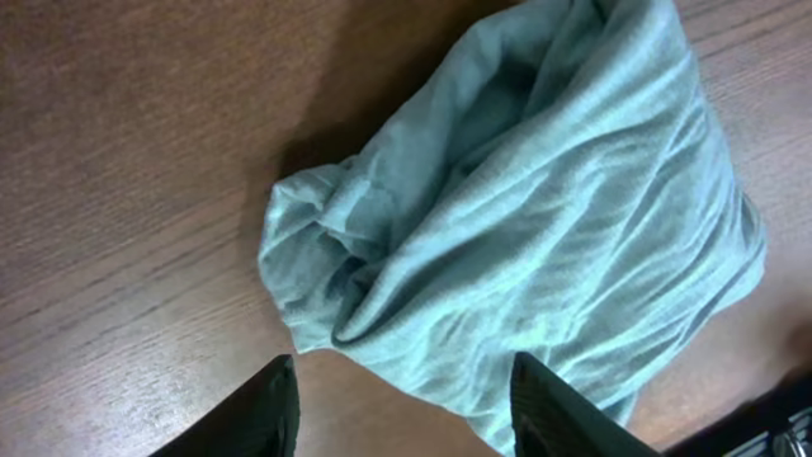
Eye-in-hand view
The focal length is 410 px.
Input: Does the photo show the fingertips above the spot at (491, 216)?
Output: No.
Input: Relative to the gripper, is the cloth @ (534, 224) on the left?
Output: No.
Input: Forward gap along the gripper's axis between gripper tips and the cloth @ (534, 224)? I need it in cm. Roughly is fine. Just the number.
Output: 6
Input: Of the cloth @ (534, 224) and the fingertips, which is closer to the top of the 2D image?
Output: The cloth @ (534, 224).
